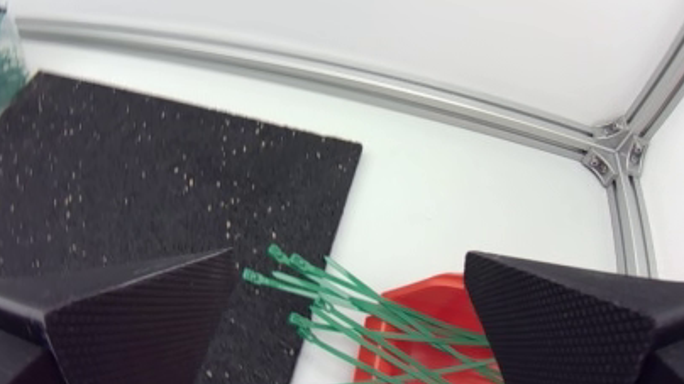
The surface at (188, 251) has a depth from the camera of 37.0 centimetres.
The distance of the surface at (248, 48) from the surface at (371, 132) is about 21.9 centimetres.
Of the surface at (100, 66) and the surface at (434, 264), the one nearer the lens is the surface at (434, 264).
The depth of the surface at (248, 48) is 51.4 centimetres.
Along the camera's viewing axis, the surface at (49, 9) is 56.4 centimetres out.
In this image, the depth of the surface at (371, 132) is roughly 48.5 centimetres.
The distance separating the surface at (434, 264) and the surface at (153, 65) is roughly 50.5 centimetres.
